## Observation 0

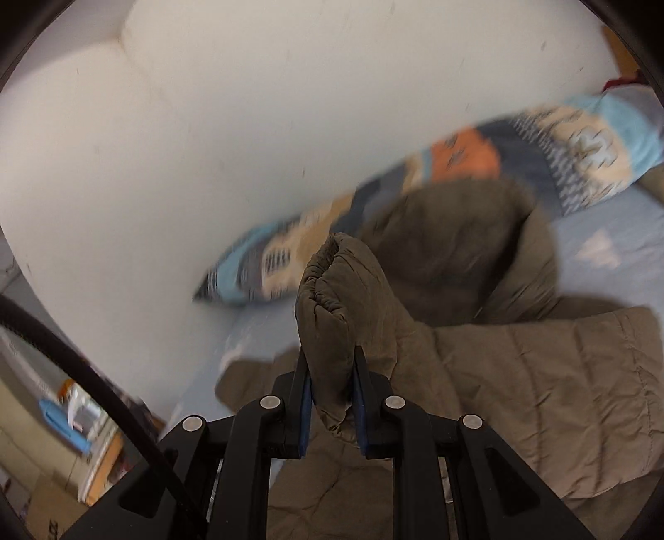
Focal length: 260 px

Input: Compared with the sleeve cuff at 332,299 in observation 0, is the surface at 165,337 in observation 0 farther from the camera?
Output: yes
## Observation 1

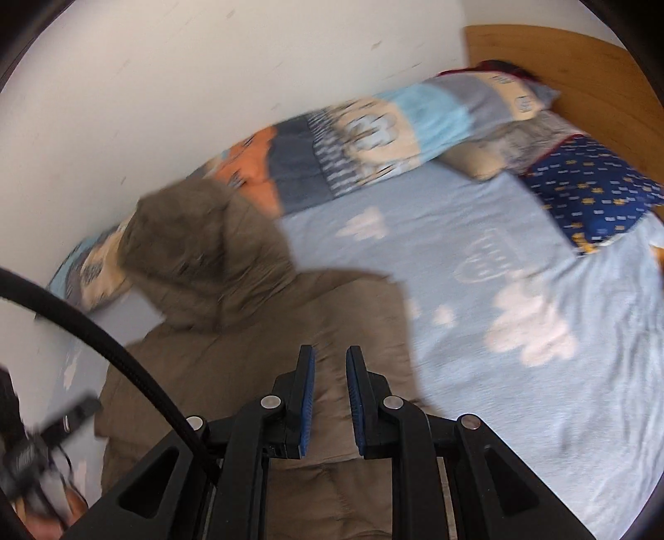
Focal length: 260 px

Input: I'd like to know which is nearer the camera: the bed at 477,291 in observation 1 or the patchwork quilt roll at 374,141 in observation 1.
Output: bed
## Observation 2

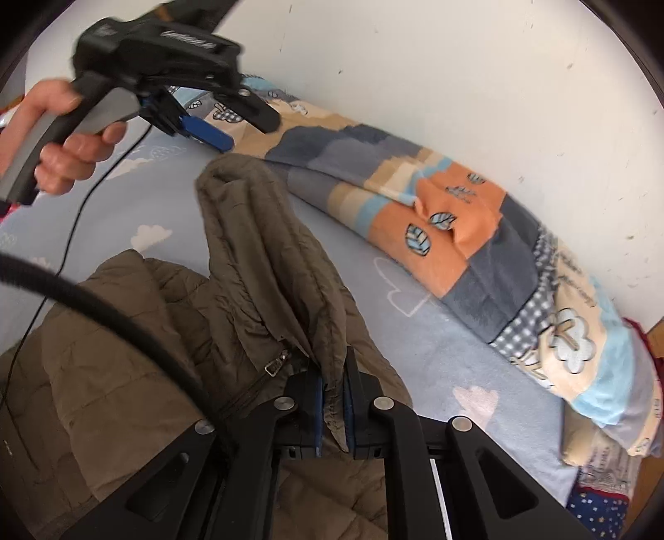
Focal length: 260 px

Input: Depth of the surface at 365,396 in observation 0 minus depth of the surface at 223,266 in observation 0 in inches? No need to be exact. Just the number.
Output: -38
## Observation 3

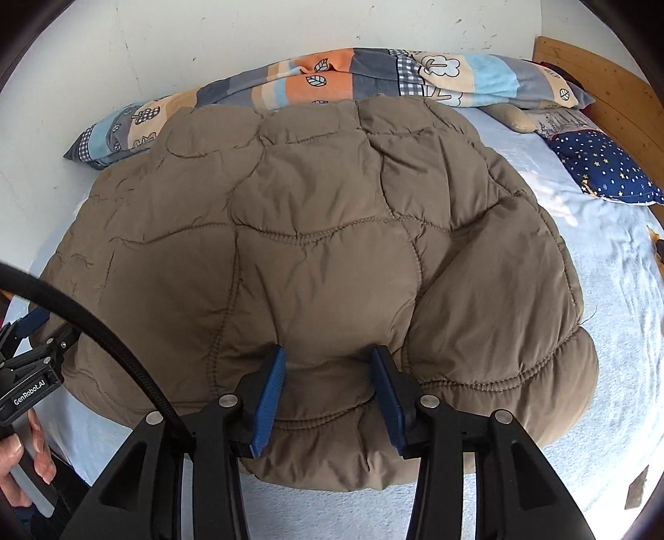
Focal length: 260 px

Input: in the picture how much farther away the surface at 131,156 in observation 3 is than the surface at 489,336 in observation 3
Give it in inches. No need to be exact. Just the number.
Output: 21
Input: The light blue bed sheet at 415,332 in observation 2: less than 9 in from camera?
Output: no
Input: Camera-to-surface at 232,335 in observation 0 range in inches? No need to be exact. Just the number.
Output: 40
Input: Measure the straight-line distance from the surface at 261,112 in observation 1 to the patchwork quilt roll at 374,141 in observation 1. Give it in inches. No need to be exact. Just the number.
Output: 23
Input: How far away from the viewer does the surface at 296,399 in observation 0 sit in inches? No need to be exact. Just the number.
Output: 3
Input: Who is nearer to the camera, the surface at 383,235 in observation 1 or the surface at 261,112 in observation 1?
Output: surface at 383,235 in observation 1
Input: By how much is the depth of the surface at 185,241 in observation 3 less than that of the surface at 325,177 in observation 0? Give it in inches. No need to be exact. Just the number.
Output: 35
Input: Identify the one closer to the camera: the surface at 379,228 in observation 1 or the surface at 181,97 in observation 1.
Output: surface at 379,228 in observation 1
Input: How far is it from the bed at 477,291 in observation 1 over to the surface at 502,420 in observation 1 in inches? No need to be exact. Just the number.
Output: 7
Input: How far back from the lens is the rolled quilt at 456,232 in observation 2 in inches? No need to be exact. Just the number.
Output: 15
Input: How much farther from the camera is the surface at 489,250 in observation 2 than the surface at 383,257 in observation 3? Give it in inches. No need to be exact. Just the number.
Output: 9
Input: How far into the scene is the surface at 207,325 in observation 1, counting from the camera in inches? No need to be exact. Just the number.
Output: 14
